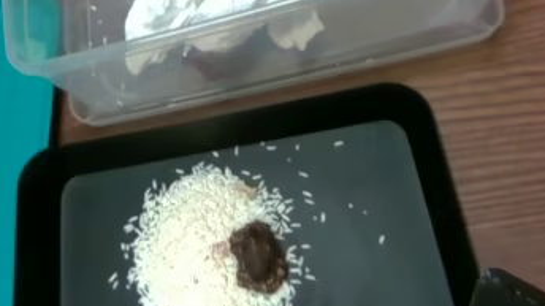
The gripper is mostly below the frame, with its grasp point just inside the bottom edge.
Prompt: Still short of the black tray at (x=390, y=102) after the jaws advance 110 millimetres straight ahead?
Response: yes

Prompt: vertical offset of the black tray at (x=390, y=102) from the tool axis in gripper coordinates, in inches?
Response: It's 2.5 inches down in the gripper's frame.

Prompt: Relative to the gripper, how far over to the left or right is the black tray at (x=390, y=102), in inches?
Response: Just about 4.2 inches to the right.

